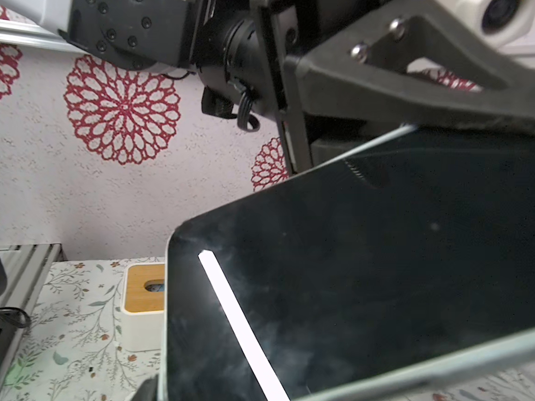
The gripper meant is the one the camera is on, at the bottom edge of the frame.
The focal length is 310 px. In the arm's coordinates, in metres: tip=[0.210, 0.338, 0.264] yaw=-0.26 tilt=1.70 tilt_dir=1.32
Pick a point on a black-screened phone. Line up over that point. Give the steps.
Black-screened phone: at (414, 261)
Where the gripper would land: (231, 398)
Error right in the picture ≈ 0.043 m
Error up in the picture ≈ 0.001 m
Picture right, in the arm's axes = (cos(yaw), sin(yaw)) = (cos(-0.26), sin(-0.26)) = (0.966, -0.257)
Picture up, in the arm's axes = (-sin(yaw), cos(yaw)) = (0.257, 0.966)
Move = error right × picture right + error up × picture up = 0.043 × (0.966, -0.257) + 0.001 × (0.257, 0.966) = (0.042, -0.010) m
Target = tip + move = (0.210, 0.338) + (0.042, -0.010) = (0.252, 0.328) m
Length of the move = √(0.042² + (-0.010)²) = 0.043 m
Lined up before the move (within 0.02 m)? 0.043 ≥ 0.02, so no
